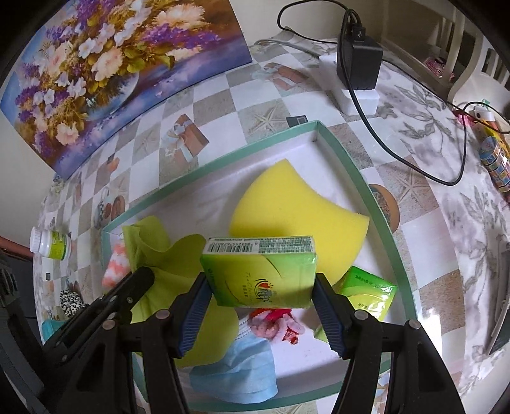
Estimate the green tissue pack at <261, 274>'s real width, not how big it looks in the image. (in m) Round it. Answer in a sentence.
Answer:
In reality, the green tissue pack at <261, 274> is 0.06 m wide.
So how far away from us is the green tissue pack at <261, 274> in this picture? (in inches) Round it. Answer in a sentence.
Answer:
The estimated depth of the green tissue pack at <261, 274> from the camera is 4 in.
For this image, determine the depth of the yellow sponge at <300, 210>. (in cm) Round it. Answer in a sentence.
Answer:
In this image, the depth of the yellow sponge at <300, 210> is roughly 14 cm.
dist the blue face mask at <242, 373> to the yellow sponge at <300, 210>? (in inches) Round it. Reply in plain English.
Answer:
Straight-line distance, the blue face mask at <242, 373> to the yellow sponge at <300, 210>: 5 in.
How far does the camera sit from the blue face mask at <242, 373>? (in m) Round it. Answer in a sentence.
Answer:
Relative to the camera, the blue face mask at <242, 373> sits at a depth of 0.12 m.
